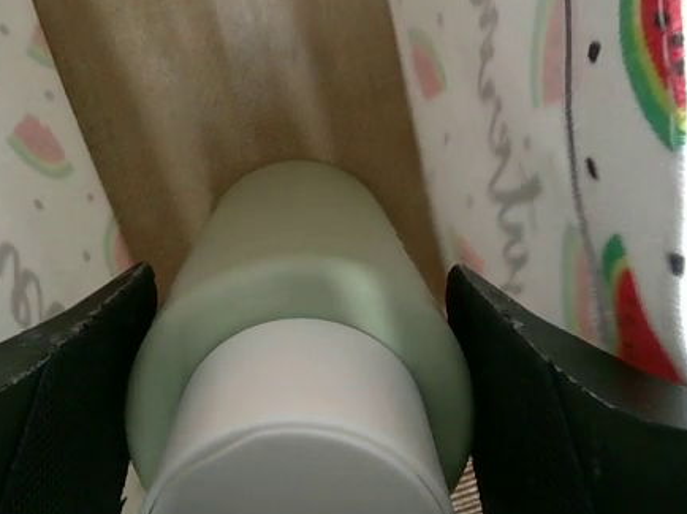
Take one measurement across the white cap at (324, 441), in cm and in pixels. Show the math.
True size ≈ 3.6 cm
Endpoints: (170, 441), (432, 441)
Size in the image = 432 - 170 = 262 px
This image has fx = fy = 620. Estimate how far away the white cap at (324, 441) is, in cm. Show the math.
Distance = focal length * true size / size in the image = 620 * 3.6 / 262 = 8.5 cm
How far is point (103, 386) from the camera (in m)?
0.108
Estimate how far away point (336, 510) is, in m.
0.079
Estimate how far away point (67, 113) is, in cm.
20.6
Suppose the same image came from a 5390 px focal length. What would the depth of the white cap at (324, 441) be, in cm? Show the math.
Distance = focal length * true size / size in the image = 5390 * 3.6 / 262 = 74.1 cm
